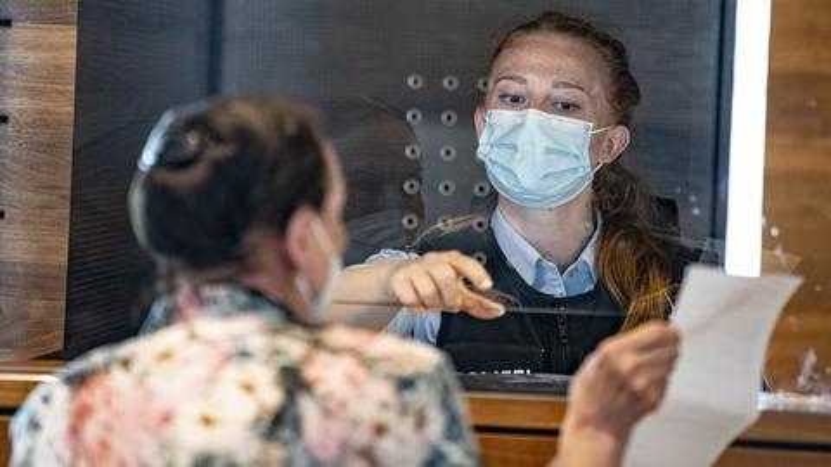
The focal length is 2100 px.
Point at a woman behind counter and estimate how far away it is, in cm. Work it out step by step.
Position in the image: (547, 213)
Edge pixels: (513, 369), (592, 26)
Span in pixels = sqrt((592 - 513)^2 + (369 - 26)^2) = 352 px
True span ≈ 45.7 cm
Distance = focal length * true span / span in pixels = 2100 * 45.7 / 352 = 272.6 cm
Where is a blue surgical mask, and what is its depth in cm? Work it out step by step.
Position in the image: (537, 156)
Edge pixels: (480, 140), (594, 172)
Span in pixels = sqrt((594 - 480)^2 + (172 - 140)^2) = 118 px
True span ≈ 14.7 cm
Distance = focal length * true span / span in pixels = 2100 * 14.7 / 118 = 261.6 cm
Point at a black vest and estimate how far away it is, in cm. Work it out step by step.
Position in the image: (520, 327)
Edge pixels: (416, 249), (592, 350)
Span in pixels = sqrt((592 - 416)^2 + (350 - 249)^2) = 203 px
True span ≈ 26.4 cm
Distance = focal length * true span / span in pixels = 2100 * 26.4 / 203 = 273.1 cm
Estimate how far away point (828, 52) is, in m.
2.76
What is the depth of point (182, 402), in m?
1.71
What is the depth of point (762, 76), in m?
2.76
